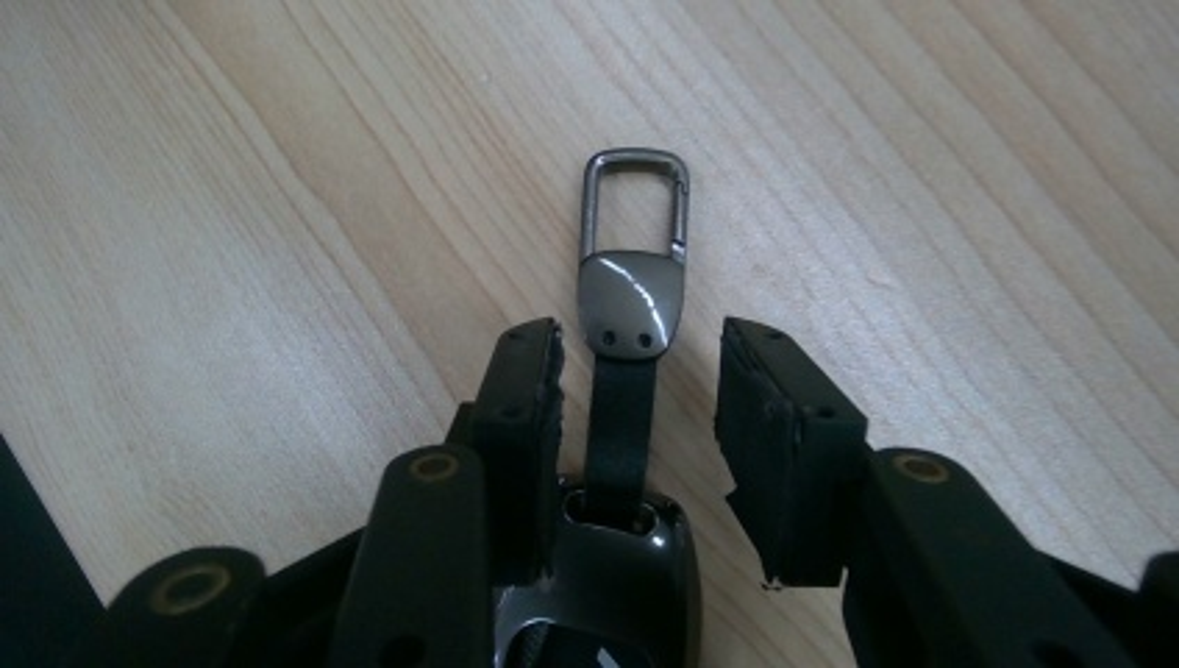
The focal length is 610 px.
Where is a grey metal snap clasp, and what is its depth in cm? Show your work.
Location: (627, 279)
Endpoints: (628, 358), (637, 149)
Size in the image = sqrt((637 - 628)^2 + (358 - 149)^2) = 209 px
Actual size: about 4.2 cm
Depth = focal length * actual size / size in the image = 610 * 4.2 / 209 = 12.3 cm
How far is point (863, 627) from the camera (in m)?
0.067
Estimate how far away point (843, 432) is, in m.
0.070
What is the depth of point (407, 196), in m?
0.130
